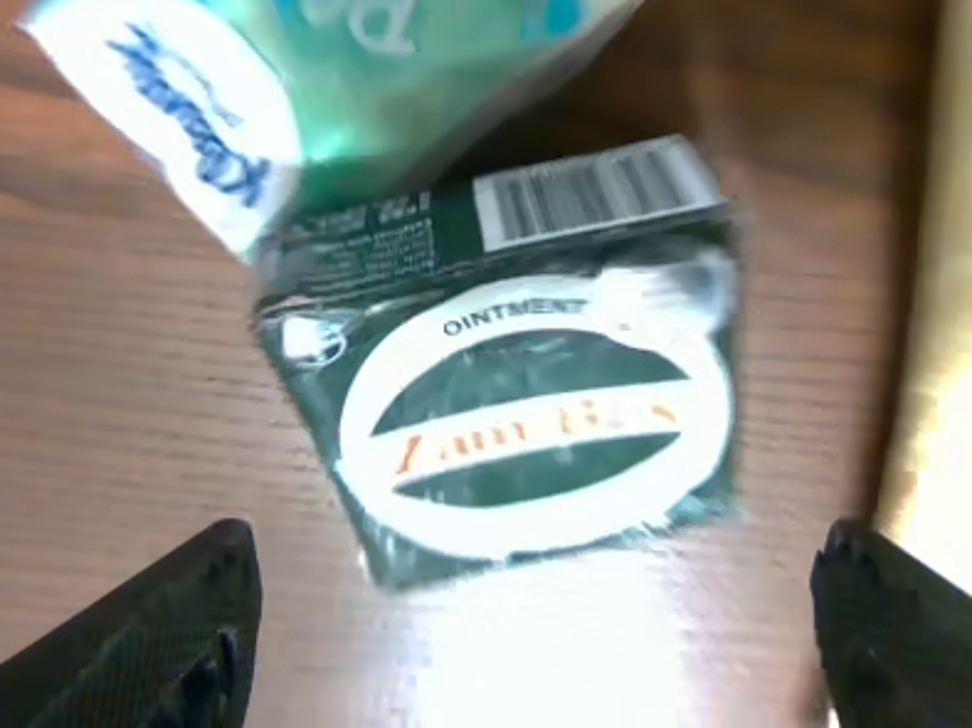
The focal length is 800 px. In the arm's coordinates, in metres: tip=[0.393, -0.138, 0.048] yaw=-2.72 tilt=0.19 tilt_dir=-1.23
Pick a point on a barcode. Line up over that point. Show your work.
Barcode: pixel (583, 203)
Where the gripper would land: (521, 443)
Gap right in the picture ≈ 0.009 m
Gap up in the picture ≈ 0.038 m
Picture right, in the arm's axes = (cos(yaw), sin(yaw)) = (cos(-2.72), sin(-2.72)) = (-0.912, -0.409)
Picture up, in the arm's axes = (-sin(yaw), cos(yaw)) = (0.409, -0.912)
Move = gap right · picture right + gap up · picture up = 0.009 · (-0.912, -0.409) + 0.038 · (0.409, -0.912) = (0.007, -0.038) m
New position = tip + move = (0.393, -0.138) + (0.007, -0.038) = (0.400, -0.176) m
Length of the move = √(0.007² + (-0.038)²) = 0.039 m
Lined up already (within 0.02 m)? 0.039 ≥ 0.02, so no
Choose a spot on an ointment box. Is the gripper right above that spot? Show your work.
Ointment box: pixel (511, 396)
Where the gripper would land: (521, 443)
Gap right in the picture ≈ -0.002 m
Gap up in the picture ≈ 0.008 m
Picture right, in the arm's axes = (cos(yaw), sin(yaw)) = (cos(-2.72), sin(-2.72)) = (-0.912, -0.409)
Picture up, in the arm's axes = (-sin(yaw), cos(yaw)) = (0.409, -0.912)
Move = gap right · picture right + gap up · picture up = -0.002 · (-0.912, -0.409) + 0.008 · (0.409, -0.912) = (0.005, -0.006) m
New position = tip + move = (0.393, -0.138) + (0.005, -0.006) = (0.398, -0.144) m
Length of the move = √(0.005² + (-0.006)²) = 0.008 m
Lined up (within 0.02 m)? 0.008 < 0.02, so yes
